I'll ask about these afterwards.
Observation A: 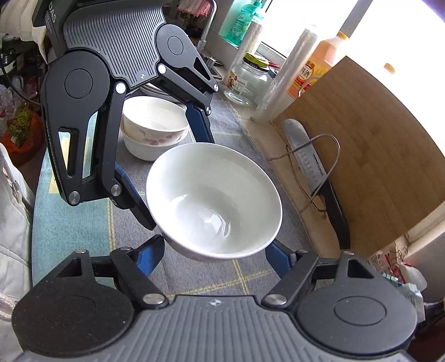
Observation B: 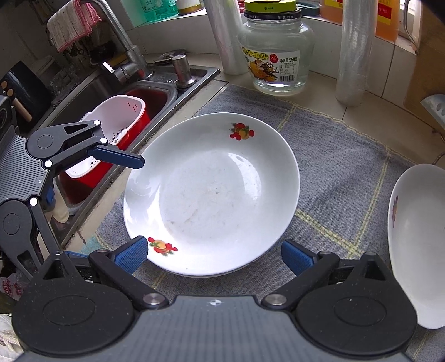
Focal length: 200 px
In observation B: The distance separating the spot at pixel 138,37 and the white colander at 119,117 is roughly 31 centimeters.
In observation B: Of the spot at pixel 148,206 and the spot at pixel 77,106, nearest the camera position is the spot at pixel 148,206.
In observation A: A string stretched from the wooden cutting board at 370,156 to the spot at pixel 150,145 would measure 36 centimeters.
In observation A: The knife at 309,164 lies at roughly 37 centimeters from the camera.
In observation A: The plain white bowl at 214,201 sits 18 centimeters from the camera.
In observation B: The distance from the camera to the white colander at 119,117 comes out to 44 centimeters.
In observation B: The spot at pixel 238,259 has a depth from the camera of 15 centimeters.
